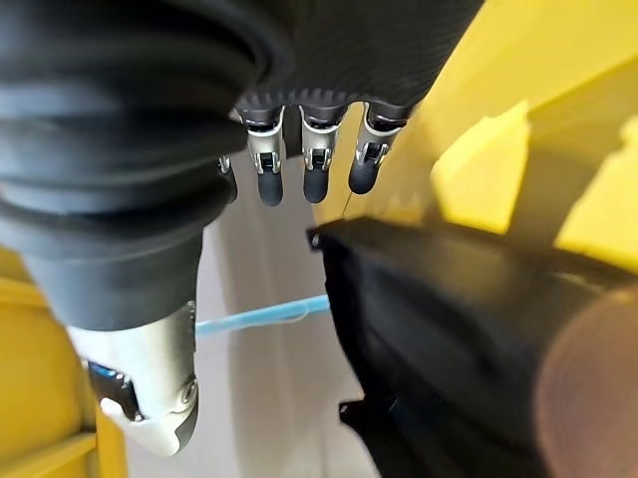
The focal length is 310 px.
**Compared with the surface at (x=571, y=182), is the surface at (x=340, y=49) farther from the camera?
1: No 2: Yes**
1

**Compared with the surface at (x=589, y=205), is the surface at (x=391, y=69) farther from the camera?
1: No 2: Yes**
1

**Compared with the surface at (x=541, y=151), is the surface at (x=407, y=67) farther from the camera?
1: Yes 2: No**
2

**depth of the surface at (x=593, y=147)
1: 5.2 inches 2: 12.5 inches 3: 3.4 inches 4: 8.1 inches**
1

**Determine the distance from the surface at (x=407, y=67) to the surface at (x=593, y=147).
1: 4.5 inches 2: 2.1 inches 3: 3.0 inches 4: 6.6 inches**
1

**How far off is the surface at (x=589, y=205) from the surface at (x=541, y=151)?
1: 1.4 inches 2: 2.9 inches**
1

